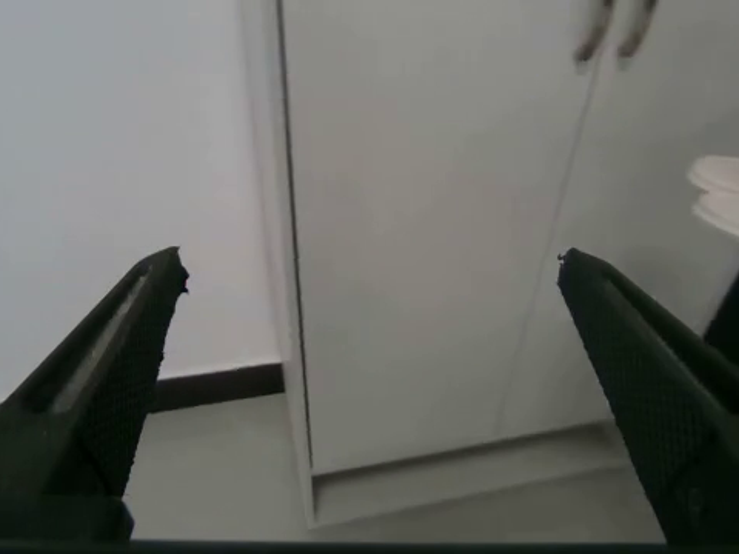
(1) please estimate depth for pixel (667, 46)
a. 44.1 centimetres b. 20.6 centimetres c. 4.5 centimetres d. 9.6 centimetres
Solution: a
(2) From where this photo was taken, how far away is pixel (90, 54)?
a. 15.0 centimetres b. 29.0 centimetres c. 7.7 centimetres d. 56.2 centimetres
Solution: d
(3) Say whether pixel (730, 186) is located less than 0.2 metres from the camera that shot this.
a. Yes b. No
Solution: b
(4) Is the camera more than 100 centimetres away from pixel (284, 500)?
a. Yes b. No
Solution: b
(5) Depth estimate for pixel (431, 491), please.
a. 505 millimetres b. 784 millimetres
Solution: b
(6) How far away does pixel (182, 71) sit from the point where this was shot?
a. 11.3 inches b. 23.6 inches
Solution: b
